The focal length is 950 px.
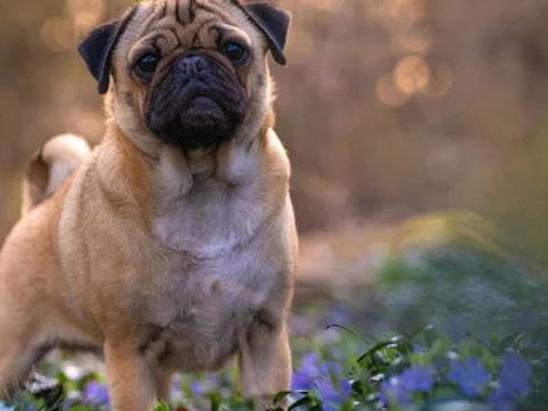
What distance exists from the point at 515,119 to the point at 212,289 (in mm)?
9943

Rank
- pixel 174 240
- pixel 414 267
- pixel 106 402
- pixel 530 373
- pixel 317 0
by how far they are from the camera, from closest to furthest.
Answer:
pixel 530 373, pixel 174 240, pixel 106 402, pixel 414 267, pixel 317 0

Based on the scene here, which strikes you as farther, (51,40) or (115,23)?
(51,40)

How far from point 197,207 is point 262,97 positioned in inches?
23.2

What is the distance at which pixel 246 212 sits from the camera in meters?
4.07

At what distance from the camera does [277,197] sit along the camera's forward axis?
13.5 feet

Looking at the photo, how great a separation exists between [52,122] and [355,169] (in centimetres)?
566

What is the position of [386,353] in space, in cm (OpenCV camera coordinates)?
(36, 48, 305)

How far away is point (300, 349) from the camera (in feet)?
19.7

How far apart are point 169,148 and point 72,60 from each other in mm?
12870

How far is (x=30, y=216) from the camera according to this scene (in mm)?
5164

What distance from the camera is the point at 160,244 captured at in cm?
396

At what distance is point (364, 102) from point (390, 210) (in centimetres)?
230

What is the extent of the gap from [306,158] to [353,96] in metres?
1.73

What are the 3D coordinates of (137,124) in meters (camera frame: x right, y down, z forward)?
(-0.61, -0.36, 4.21)

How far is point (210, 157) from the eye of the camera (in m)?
4.18

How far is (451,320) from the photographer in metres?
3.39

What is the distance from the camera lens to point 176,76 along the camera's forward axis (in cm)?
397

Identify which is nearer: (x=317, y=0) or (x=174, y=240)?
(x=174, y=240)

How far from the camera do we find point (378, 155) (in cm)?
1733

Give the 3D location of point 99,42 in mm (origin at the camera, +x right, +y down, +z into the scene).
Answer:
(-805, -751, 4324)

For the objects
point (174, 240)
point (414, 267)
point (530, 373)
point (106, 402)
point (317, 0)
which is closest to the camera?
point (530, 373)

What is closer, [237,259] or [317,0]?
[237,259]
